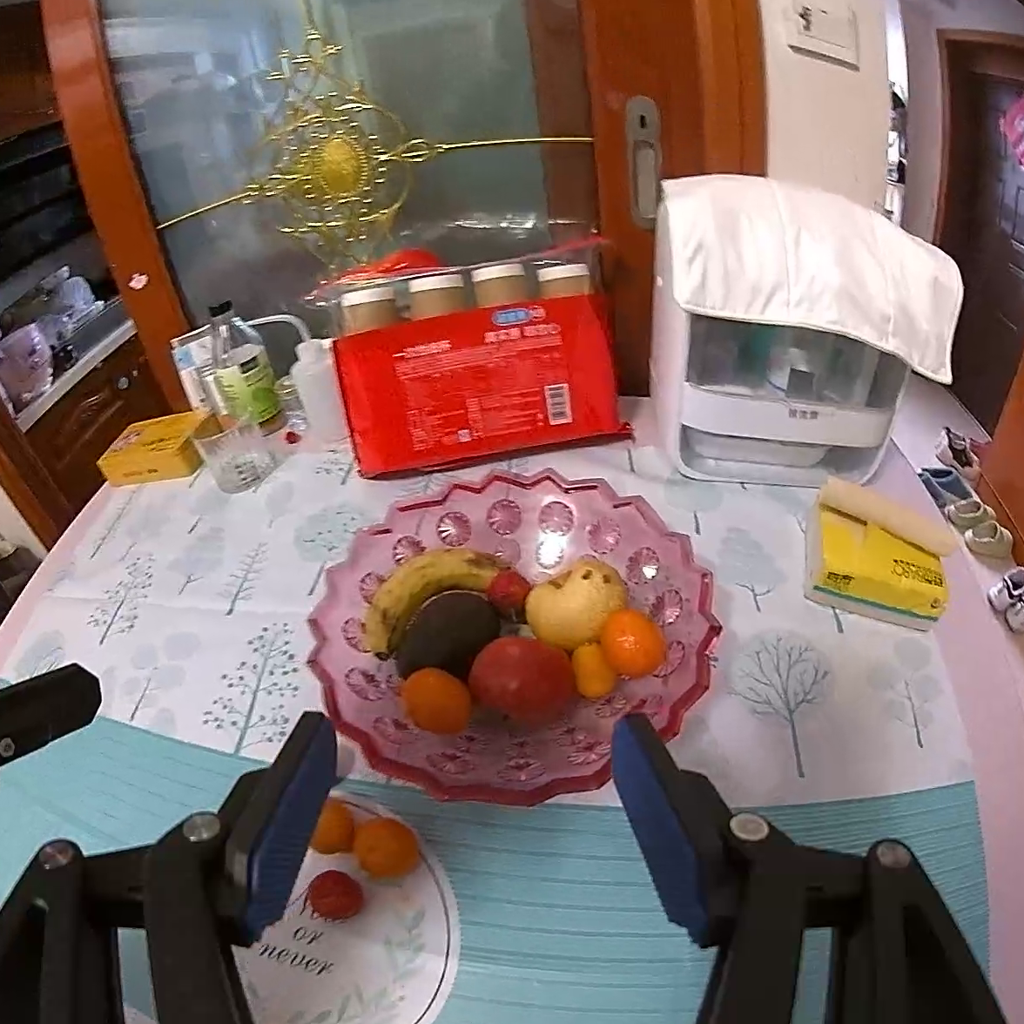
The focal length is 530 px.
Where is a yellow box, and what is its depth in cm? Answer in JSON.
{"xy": [149, 451], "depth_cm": 62.5}
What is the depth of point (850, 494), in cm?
35.4
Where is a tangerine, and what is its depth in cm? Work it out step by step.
Pixel: (633, 643)
Endpoints: (622, 610), (644, 676)
Size in the image = sqrt((644 - 622)**2 + (676 - 610)**2) = 70 px
Real size ~ 4.4 cm
Depth = focal length * real size / size in the image = 530 * 4.4 / 70 = 33.3 cm
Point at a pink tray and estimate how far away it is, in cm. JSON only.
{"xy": [541, 522], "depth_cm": 43.8}
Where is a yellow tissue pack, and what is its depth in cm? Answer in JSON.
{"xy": [865, 569], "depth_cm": 34.7}
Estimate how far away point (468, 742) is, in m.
0.334
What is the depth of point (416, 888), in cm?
29.6
